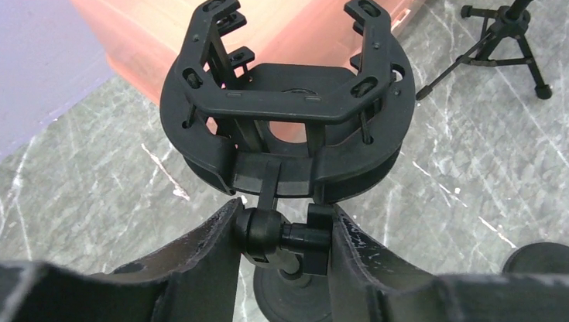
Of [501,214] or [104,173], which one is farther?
[104,173]

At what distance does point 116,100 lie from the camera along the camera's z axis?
475mm

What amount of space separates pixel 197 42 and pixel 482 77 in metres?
0.435

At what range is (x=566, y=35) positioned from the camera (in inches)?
17.84

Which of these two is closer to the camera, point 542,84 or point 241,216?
point 241,216

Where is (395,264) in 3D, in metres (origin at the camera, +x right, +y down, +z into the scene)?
(0.027, 0.025, 0.079)

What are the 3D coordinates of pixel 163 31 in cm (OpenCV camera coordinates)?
(-8.4, -9.0, 23.7)

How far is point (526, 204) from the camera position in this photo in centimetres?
37.7

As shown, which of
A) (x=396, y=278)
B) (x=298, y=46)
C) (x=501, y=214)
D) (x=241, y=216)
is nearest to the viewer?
(x=396, y=278)

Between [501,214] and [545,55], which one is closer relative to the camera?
[501,214]

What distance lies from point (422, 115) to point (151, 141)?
0.356 meters

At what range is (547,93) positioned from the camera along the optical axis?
41.1cm

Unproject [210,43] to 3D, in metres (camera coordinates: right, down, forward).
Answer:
(-0.030, -0.049, 0.142)

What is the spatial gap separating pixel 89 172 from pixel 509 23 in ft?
1.745

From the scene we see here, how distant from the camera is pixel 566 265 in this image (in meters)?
0.337

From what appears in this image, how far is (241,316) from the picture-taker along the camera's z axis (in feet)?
1.188

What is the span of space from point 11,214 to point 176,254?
0.464 m

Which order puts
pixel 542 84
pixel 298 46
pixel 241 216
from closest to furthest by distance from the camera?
pixel 241 216, pixel 298 46, pixel 542 84

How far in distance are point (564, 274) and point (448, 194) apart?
5.48 inches

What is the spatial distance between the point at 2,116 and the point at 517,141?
641mm

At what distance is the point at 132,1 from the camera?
0.250m

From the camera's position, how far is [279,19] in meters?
0.234

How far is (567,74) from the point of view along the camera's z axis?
0.432m
